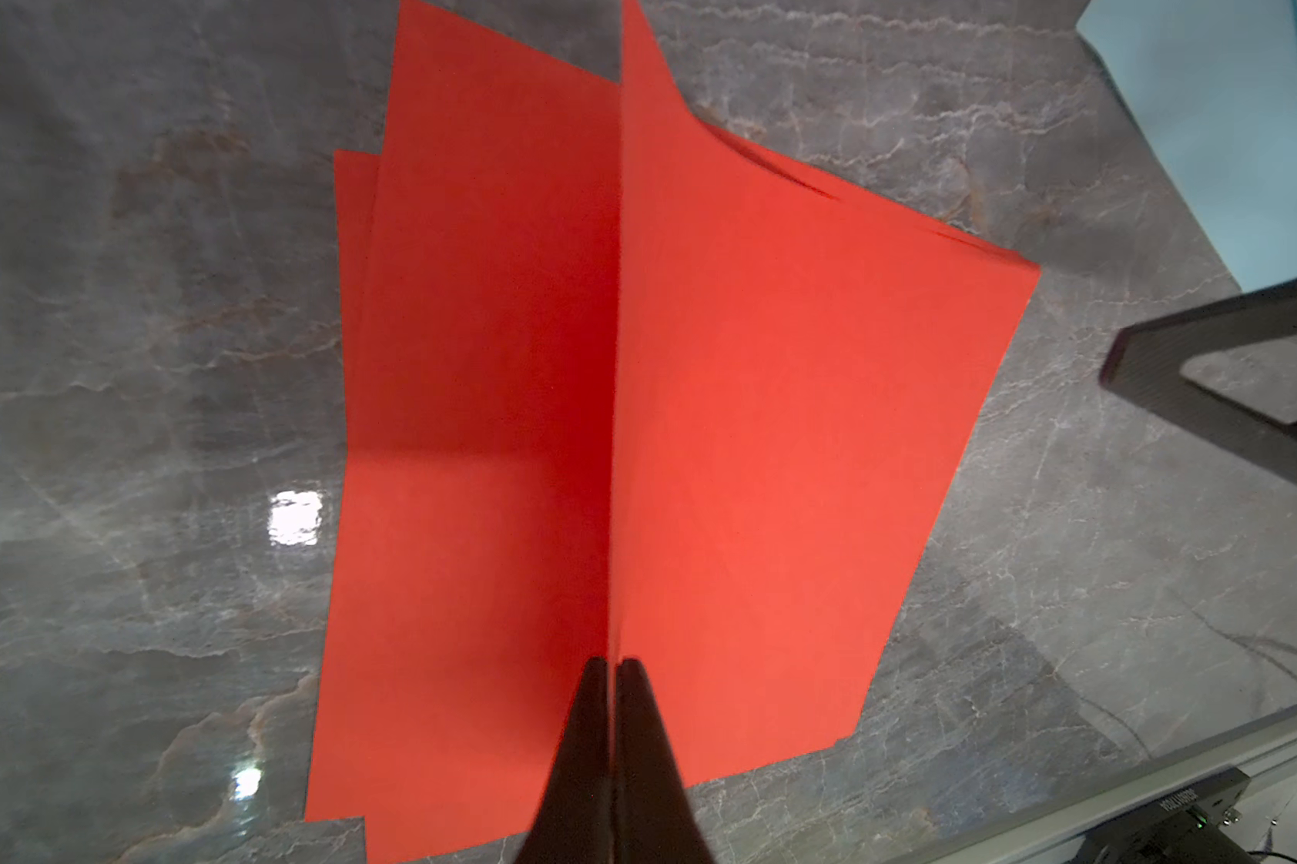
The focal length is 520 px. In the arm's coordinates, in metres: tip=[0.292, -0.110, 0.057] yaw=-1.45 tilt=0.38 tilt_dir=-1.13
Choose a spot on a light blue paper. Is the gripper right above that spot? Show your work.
Light blue paper: at (1186, 25)
Where the gripper would land: (542, 538)
Error right in the image ≈ 0.200 m
Error up in the image ≈ 0.124 m
Image right, in the arm's axes = (cos(yaw), sin(yaw)) = (cos(-1.45), sin(-1.45)) = (0.121, -0.993)
Image up, in the arm's axes = (-sin(yaw), cos(yaw)) = (0.993, 0.121)
Move = error right × image right + error up × image up = 0.200 × (0.121, -0.993) + 0.124 × (0.993, 0.121) = (0.147, -0.184) m
Goal = tip + move = (0.292, -0.110) + (0.147, -0.184) = (0.439, -0.294) m
Length of the move = √(0.147² + (-0.184)²) = 0.236 m
Lined up (within 0.02 m)? 0.236 ≥ 0.02, so no
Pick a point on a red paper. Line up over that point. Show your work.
Red paper: at (554, 217)
Where the gripper would land: (542, 538)
Error right in the image ≈ 0.006 m
Error up in the image ≈ 0.076 m
Image right, in the arm's axes = (cos(yaw), sin(yaw)) = (cos(-1.45), sin(-1.45)) = (0.121, -0.993)
Image up, in the arm's axes = (-sin(yaw), cos(yaw)) = (0.993, 0.121)
Move = error right × image right + error up × image up = 0.006 × (0.121, -0.993) + 0.076 × (0.993, 0.121) = (0.076, 0.003) m
Goal = tip + move = (0.292, -0.110) + (0.076, 0.003) = (0.368, -0.107) m
Length of the move = √(0.076² + 0.003²) = 0.076 m
Already lined up (within 0.02 m)? 0.076 ≥ 0.02, so no
